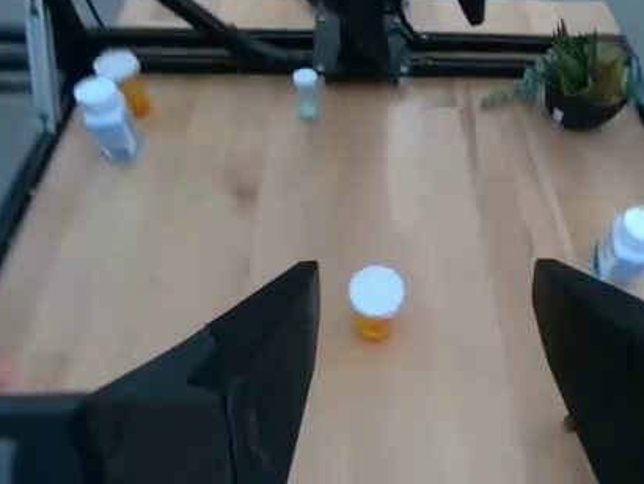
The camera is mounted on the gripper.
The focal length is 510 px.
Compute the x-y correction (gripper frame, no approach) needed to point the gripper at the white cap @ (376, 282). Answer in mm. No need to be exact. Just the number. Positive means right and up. [-20, -157]
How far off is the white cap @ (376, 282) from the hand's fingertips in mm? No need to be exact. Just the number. 316
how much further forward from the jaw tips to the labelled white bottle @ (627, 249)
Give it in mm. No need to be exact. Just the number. 315
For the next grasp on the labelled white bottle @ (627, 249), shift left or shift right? right
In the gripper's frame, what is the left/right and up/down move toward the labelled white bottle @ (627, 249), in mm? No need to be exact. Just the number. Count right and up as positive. [206, -147]
